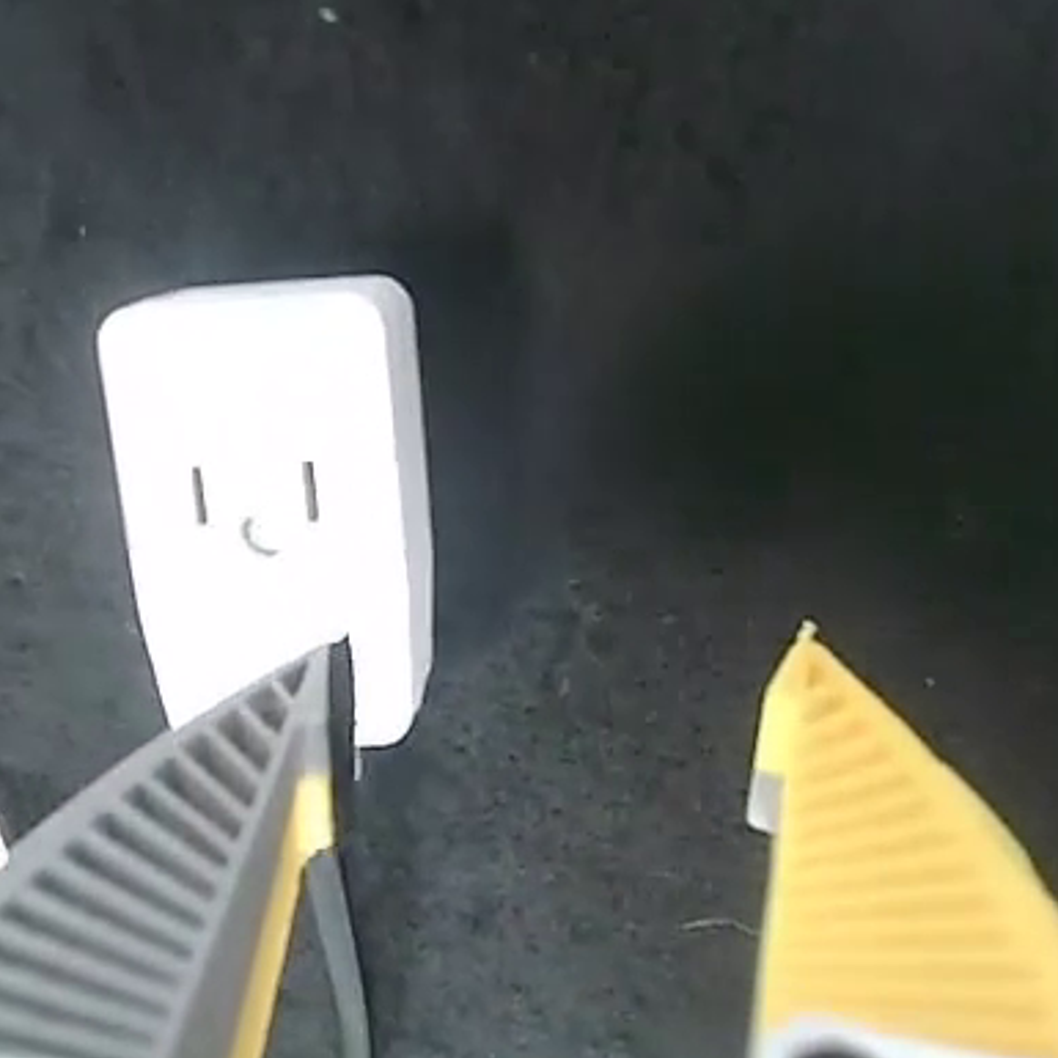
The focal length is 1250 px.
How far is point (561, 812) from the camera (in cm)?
15.8
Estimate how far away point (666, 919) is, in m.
0.159
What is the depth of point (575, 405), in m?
0.145
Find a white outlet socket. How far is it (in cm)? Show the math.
Pixel: (262, 402)
Edges: (128, 530), (426, 504)
Span in pixels = √((426 − 128)² + (530 − 504)²) = 299 px
Physical span ≈ 3.3 cm
Depth = focal length × physical span ÷ span in pixels = 1250 × 3.3 ÷ 299 = 13.8 cm
